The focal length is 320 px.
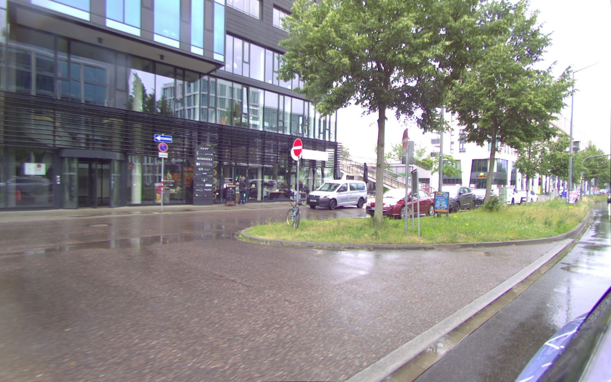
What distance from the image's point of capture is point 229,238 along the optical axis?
347 inches

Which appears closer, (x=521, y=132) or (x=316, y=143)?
(x=521, y=132)

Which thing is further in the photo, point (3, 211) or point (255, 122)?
point (255, 122)

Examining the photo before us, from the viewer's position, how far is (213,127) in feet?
66.2

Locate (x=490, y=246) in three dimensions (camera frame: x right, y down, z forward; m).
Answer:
(4.75, 1.44, 7.93)

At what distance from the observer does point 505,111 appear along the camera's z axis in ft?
50.2

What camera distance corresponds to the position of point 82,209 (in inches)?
587

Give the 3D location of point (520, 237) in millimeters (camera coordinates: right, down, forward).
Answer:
(5995, 1316, 8629)

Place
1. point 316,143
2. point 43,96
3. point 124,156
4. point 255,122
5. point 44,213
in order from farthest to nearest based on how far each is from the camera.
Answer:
point 316,143, point 255,122, point 124,156, point 43,96, point 44,213

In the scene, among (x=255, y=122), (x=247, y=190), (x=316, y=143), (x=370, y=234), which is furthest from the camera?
(x=316, y=143)

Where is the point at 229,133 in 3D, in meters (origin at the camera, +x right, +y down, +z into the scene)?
(-4.81, -3.46, 21.02)

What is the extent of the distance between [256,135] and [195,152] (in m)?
4.72

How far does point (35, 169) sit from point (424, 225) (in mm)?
16912

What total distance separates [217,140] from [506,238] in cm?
1655

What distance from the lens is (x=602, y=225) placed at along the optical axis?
4620cm

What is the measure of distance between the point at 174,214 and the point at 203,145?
20.3 ft

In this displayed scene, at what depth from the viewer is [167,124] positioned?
18.3 meters

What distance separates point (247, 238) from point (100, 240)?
377 cm

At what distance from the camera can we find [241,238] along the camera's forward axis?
350 inches

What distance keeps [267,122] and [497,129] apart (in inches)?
665

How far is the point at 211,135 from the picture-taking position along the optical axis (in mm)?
19853

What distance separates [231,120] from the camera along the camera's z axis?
24.3 m

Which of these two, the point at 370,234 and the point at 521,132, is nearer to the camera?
the point at 370,234
